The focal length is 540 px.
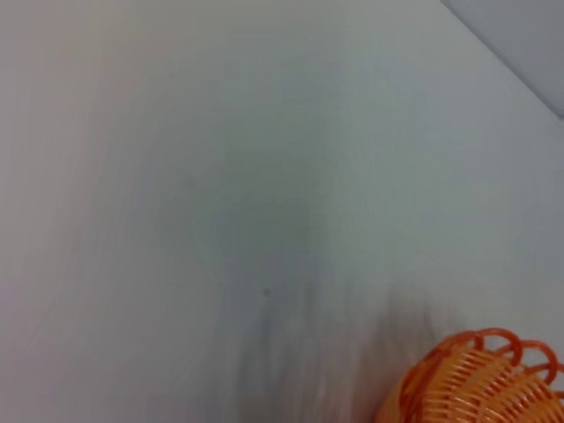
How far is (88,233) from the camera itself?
15.5 cm

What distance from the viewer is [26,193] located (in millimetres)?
147

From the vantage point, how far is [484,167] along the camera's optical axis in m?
0.352

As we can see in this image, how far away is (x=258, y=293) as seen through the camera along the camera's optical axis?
0.192m

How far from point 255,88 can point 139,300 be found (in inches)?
4.10

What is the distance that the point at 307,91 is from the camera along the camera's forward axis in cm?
24.5

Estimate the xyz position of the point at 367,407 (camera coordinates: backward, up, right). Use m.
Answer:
(-0.215, -0.077, 0.036)

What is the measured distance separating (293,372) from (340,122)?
12.1 cm

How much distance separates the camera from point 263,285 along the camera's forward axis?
0.640ft

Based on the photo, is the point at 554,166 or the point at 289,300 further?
the point at 554,166

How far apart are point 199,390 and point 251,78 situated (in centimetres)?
12.5

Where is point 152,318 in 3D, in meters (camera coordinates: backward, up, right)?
(-0.162, -0.031, -0.037)

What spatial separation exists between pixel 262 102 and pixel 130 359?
0.384ft

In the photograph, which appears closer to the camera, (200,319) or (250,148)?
(200,319)

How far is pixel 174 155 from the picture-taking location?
7.24 inches

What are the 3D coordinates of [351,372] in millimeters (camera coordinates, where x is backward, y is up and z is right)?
(-214, -63, 30)

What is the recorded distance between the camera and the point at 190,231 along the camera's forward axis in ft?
0.590

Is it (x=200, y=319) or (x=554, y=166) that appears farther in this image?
(x=554, y=166)

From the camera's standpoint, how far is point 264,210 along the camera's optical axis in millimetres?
206

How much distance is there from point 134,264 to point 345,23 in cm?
18.7

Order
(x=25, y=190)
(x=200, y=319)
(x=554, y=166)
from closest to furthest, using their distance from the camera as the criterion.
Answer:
(x=25, y=190)
(x=200, y=319)
(x=554, y=166)

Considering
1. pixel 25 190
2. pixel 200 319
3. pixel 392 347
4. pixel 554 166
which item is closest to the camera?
pixel 25 190

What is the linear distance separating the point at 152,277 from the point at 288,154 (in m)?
0.086
